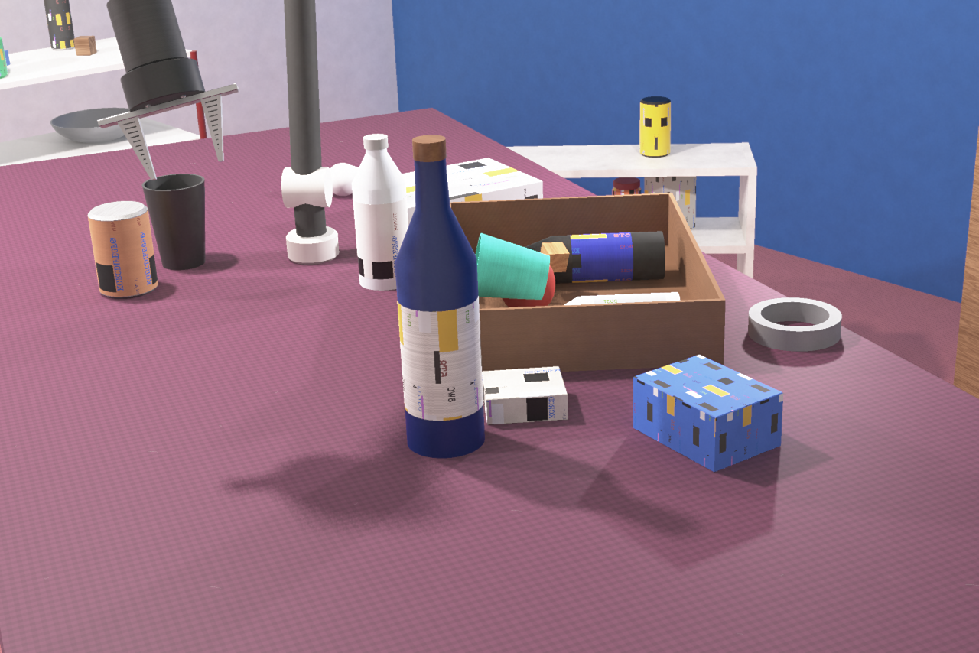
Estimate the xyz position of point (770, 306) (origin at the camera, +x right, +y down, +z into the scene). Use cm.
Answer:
(32.3, -2.3, 156.1)

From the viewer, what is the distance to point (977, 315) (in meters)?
2.88

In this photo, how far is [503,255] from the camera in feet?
4.98

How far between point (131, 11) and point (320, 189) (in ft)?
1.81

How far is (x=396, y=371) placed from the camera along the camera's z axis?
1.49m

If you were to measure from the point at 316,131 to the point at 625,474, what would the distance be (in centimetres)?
76.0

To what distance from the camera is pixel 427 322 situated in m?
1.24

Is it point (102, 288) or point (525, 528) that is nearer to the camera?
point (525, 528)

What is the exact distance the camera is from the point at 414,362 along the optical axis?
1263 mm

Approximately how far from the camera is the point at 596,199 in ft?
5.93

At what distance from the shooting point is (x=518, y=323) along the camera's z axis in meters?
1.45

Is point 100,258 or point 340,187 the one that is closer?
point 100,258

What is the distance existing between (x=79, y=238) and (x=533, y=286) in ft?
2.58

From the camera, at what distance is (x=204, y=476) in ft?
4.19

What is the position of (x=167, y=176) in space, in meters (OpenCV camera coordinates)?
(-0.436, -0.204, 1.841)

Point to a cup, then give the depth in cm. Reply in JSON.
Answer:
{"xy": [177, 219], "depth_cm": 179.1}

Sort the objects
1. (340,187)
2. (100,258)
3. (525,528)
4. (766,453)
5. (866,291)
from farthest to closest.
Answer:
1. (866,291)
2. (340,187)
3. (100,258)
4. (766,453)
5. (525,528)

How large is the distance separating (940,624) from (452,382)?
18.84 inches
